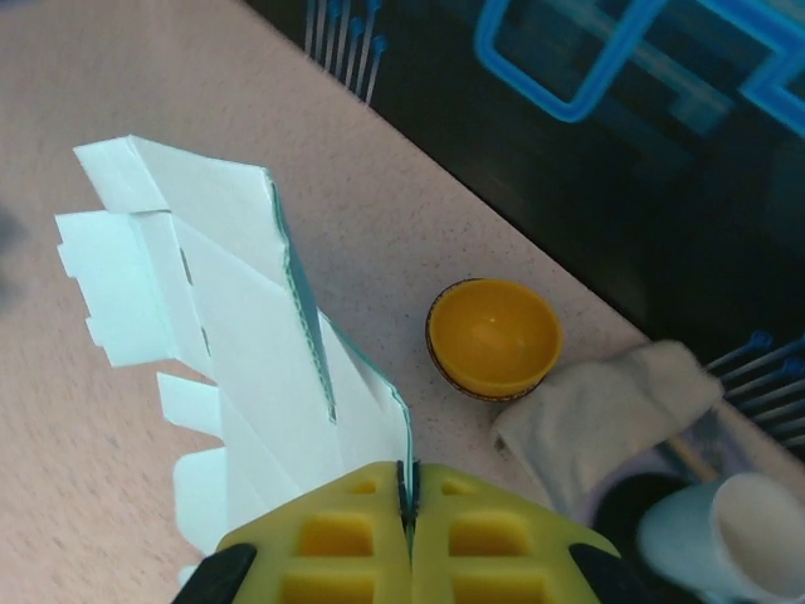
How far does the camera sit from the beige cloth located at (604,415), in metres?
0.45 metres
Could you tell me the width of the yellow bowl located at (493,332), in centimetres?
12 centimetres
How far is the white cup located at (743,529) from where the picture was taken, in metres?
0.36 metres
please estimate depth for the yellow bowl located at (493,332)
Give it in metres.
0.45 metres
